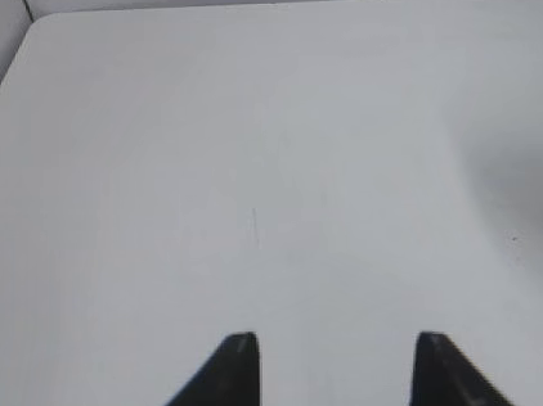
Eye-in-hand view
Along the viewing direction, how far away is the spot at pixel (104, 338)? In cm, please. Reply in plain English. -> Its depth is about 41.8cm.
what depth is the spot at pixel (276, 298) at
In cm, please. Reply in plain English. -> Estimated at 42.7cm.
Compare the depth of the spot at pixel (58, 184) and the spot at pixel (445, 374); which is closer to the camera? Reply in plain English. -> I'd say the spot at pixel (445, 374).
